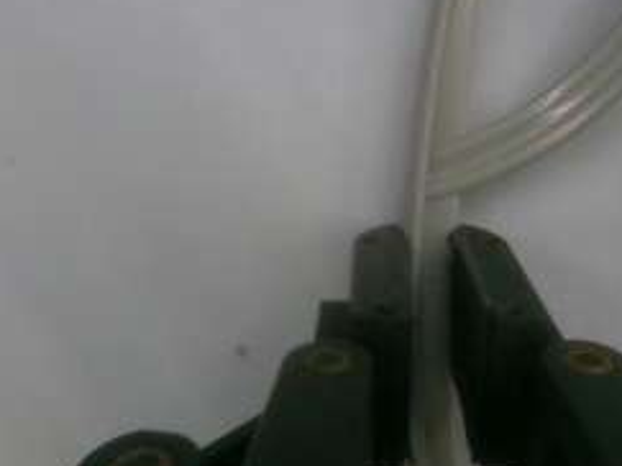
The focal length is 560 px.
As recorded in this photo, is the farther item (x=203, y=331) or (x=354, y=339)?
(x=203, y=331)

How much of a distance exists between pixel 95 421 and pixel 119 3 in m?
0.09

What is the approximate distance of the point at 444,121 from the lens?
92 millimetres

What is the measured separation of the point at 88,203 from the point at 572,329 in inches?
4.04

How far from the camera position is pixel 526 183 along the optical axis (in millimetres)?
105

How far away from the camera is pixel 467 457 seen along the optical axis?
88 millimetres

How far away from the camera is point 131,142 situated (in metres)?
0.12

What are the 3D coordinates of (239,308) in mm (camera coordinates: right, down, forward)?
(-14, 15, 116)

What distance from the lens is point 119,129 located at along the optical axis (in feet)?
0.40

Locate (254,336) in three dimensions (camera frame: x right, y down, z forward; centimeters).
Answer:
(-1.1, 2.1, 11.5)

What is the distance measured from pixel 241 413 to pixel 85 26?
0.288 ft

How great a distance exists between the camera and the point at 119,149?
12.1 centimetres

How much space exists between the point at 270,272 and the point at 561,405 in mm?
69

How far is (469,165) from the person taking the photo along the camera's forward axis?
89 millimetres

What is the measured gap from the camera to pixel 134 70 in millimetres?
122

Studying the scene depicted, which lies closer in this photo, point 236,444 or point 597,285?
point 236,444

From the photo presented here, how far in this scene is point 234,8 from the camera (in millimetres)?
119

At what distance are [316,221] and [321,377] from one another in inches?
2.12

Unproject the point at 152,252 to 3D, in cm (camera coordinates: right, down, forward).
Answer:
(-3.2, 0.4, 11.9)

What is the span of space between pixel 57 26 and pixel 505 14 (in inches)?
3.71
